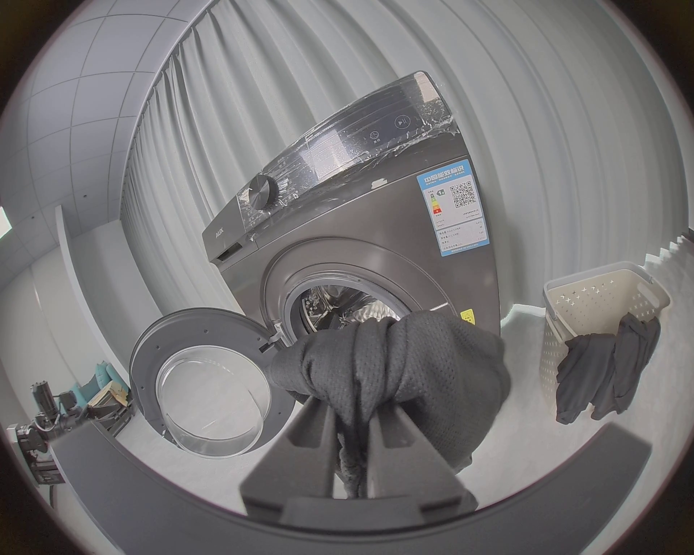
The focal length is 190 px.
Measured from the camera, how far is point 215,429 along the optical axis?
36.3cm

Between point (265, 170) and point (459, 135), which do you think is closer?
point (459, 135)

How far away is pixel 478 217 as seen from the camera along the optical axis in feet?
0.659

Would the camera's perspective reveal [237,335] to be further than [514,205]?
No

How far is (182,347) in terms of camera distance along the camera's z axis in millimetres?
331

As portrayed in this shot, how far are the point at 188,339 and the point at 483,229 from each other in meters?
0.594

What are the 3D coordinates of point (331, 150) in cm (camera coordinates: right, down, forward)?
(-2.2, -17.2, 22.4)

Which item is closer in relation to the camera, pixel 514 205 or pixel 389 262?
pixel 389 262

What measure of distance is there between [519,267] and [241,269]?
1.072 metres

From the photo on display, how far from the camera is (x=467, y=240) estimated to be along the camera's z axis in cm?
21.8

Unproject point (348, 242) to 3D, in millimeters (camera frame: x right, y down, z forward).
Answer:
(1, -54, 289)

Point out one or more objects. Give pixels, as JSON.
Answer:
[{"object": "garment", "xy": [406, 368]}]

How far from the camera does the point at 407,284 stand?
0.286 meters

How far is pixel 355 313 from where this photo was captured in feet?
2.449

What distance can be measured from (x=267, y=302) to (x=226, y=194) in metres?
0.917

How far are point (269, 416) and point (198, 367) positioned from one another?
24.1 cm

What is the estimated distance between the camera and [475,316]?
10.11 inches

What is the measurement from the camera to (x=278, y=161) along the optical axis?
0.265 meters
